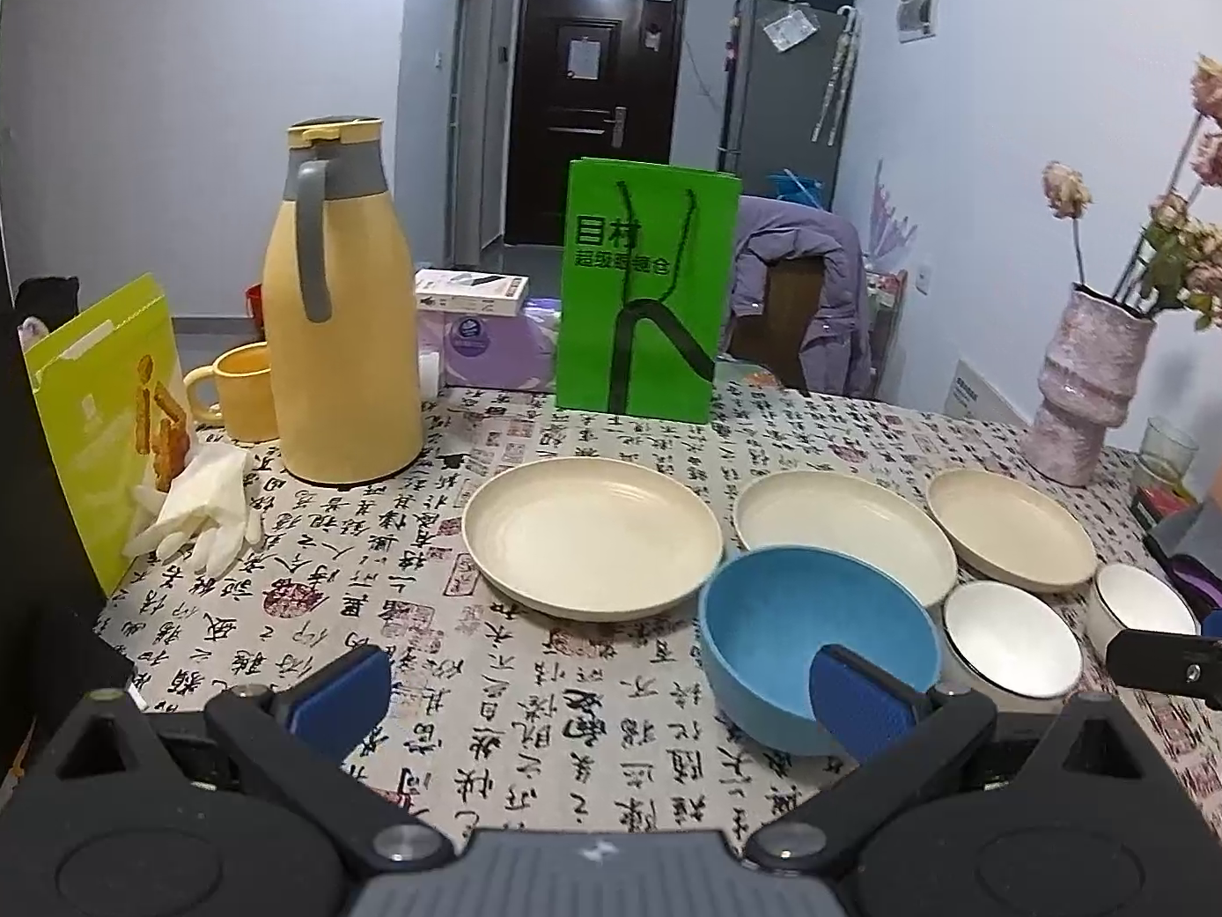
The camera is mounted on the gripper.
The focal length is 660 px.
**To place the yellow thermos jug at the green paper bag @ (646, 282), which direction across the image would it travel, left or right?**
right

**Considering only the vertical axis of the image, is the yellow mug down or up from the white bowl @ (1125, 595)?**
up

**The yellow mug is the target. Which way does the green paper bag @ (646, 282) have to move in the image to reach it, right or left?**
left

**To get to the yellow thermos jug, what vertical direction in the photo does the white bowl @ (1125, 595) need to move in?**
up

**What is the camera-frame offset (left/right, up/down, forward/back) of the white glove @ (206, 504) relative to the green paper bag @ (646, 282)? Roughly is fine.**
368 mm to the left / 228 mm down / 197 mm back

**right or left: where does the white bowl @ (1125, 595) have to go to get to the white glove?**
left

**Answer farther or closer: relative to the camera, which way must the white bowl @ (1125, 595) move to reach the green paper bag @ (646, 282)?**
farther

